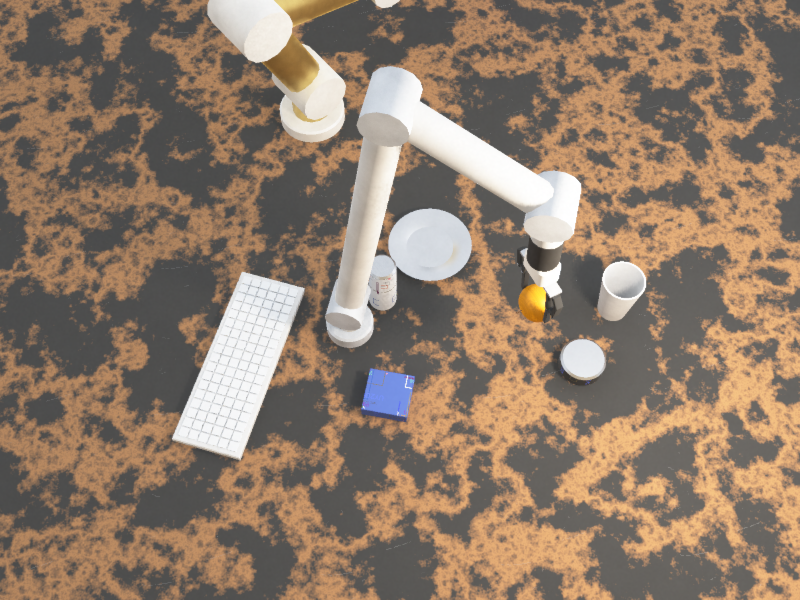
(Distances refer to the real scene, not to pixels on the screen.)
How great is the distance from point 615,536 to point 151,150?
1213mm

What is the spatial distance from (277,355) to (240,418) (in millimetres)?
139

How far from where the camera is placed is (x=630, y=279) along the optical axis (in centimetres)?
179.4

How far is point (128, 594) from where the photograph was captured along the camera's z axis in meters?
1.60

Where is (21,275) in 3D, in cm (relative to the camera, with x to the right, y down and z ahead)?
(-74.7, -4.8, 187.7)

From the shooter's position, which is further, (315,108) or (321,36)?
(321,36)

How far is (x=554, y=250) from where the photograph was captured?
4.503 ft

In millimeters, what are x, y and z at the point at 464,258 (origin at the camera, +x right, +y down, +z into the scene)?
(128, -82, 1882)

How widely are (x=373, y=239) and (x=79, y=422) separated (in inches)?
26.96

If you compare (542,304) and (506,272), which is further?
(506,272)

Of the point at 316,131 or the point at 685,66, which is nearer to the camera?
the point at 316,131

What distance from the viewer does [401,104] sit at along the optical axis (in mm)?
1170

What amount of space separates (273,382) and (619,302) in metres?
0.66

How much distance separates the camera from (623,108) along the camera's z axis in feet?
6.79

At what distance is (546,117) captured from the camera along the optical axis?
2.06 meters

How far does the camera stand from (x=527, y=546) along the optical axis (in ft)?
5.38

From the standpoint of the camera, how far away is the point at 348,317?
170.1 cm
